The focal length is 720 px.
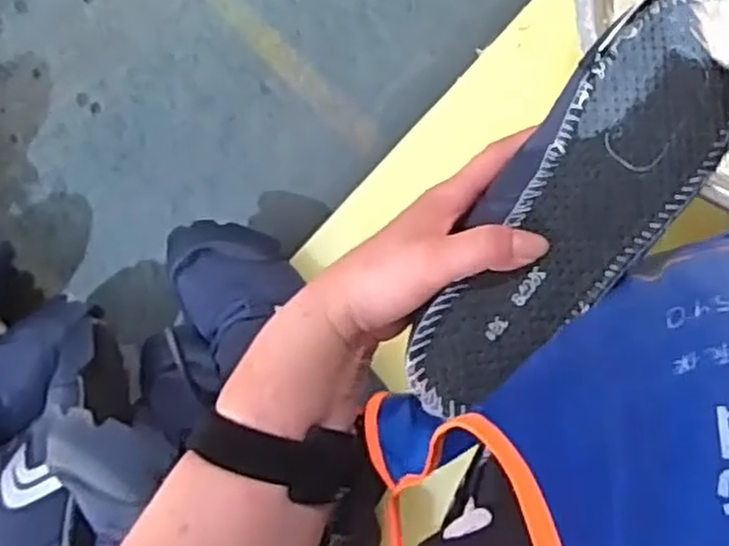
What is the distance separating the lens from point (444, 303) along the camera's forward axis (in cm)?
37.6

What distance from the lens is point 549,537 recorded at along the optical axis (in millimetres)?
223

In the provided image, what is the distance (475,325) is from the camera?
0.373 meters

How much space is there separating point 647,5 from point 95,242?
0.668 meters

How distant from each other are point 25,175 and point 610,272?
711 millimetres

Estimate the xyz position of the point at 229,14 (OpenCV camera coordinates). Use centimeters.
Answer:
(-13.0, -26.5, 74.7)

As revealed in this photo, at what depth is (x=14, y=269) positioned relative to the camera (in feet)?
2.771

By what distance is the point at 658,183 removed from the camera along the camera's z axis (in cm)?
35.0

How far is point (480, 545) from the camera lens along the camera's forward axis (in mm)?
232

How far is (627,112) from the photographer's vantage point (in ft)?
1.138

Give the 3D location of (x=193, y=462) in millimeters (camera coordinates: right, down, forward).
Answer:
(-75, 86, 401)

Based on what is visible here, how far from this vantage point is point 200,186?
79.0 cm

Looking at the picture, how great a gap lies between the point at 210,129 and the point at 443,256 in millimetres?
486

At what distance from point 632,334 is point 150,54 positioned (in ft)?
2.132

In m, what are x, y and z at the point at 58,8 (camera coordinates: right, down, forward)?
(-0.318, -0.293, 0.837)

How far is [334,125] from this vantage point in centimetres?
72.3
